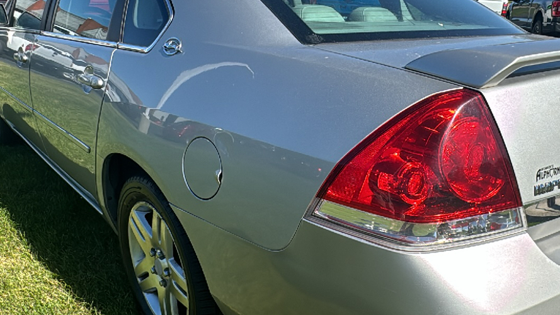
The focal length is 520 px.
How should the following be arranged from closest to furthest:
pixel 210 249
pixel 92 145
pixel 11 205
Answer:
pixel 210 249, pixel 92 145, pixel 11 205

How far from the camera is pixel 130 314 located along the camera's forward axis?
227cm

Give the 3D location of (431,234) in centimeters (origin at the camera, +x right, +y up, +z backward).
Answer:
(34, -17, -114)

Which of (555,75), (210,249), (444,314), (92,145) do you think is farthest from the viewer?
(92,145)

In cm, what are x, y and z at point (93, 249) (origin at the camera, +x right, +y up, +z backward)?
(-98, -49, -281)

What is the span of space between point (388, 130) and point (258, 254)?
487 mm

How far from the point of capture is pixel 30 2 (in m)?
3.34

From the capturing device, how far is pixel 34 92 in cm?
292

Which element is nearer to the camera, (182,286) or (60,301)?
(182,286)

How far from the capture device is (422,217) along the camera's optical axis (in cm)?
114

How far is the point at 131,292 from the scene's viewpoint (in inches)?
94.1

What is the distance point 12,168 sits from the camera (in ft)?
12.9

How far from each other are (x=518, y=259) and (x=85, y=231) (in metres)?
2.47

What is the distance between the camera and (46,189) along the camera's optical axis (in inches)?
140

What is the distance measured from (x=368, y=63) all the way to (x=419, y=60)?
0.13m

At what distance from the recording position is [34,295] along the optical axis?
239cm

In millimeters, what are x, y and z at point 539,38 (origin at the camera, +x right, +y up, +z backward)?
(941, 431, -1853)

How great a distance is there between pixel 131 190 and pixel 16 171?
227 centimetres

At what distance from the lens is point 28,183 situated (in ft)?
12.0

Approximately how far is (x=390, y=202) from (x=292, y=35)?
66 cm

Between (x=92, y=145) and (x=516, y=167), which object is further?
(x=92, y=145)

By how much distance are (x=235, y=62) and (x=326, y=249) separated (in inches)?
25.8

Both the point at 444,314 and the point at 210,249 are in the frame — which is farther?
the point at 210,249
